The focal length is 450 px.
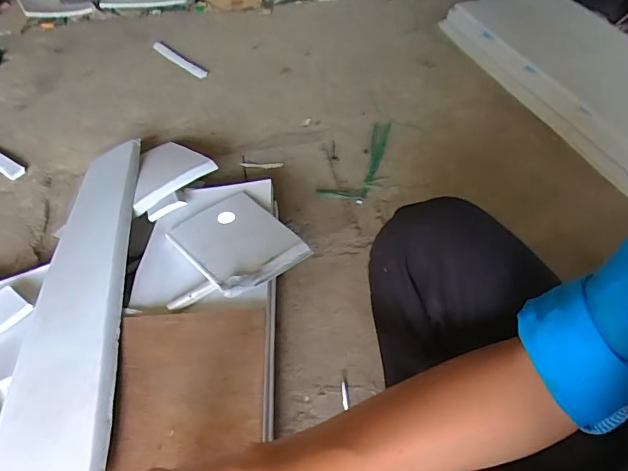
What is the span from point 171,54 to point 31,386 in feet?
3.502

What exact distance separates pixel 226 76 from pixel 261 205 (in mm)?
636

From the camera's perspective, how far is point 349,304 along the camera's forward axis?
2.571ft

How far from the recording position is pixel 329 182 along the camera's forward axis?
1.004m

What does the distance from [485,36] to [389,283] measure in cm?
128.7

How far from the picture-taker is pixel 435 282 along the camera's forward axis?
1.094ft

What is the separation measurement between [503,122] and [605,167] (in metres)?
0.247

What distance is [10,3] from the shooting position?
158.8 centimetres

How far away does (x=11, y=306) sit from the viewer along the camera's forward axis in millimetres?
743

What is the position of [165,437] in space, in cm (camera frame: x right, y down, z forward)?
(-18.1, 24.7, 56.1)

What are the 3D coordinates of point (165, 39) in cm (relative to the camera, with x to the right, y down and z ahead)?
(-49.0, -65.2, 150.2)

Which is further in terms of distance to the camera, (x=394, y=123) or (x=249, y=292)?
(x=394, y=123)

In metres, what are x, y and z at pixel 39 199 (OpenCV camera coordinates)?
(-0.597, -0.080, 0.992)

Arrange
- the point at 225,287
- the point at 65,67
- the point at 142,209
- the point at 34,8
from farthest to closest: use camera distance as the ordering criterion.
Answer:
1. the point at 34,8
2. the point at 65,67
3. the point at 142,209
4. the point at 225,287

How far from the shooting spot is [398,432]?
0.850ft

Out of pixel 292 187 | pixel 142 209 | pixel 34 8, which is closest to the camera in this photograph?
pixel 142 209

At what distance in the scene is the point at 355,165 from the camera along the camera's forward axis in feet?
3.568

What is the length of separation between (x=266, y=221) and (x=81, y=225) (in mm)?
360

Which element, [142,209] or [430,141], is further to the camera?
[430,141]

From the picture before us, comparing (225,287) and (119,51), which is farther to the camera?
(119,51)

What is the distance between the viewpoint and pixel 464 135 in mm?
1103

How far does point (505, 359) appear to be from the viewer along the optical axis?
28.4 centimetres

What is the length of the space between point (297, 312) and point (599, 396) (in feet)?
1.803
